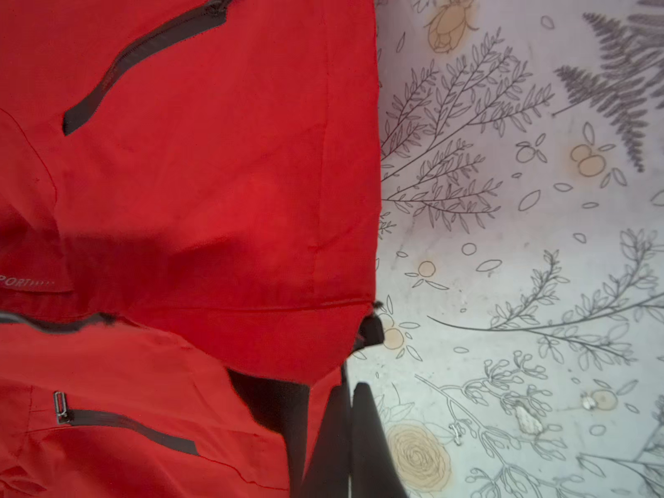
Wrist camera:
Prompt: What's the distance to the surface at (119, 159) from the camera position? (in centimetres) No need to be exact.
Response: 19 centimetres.

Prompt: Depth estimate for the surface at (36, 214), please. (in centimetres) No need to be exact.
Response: 23 centimetres.

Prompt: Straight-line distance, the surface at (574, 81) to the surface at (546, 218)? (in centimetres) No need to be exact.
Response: 5 centimetres.

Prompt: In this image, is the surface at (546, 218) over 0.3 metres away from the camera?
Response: Nope.

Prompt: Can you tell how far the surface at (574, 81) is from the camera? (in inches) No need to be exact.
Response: 4 inches.

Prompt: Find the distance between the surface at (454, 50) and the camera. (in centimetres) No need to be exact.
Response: 12 centimetres.

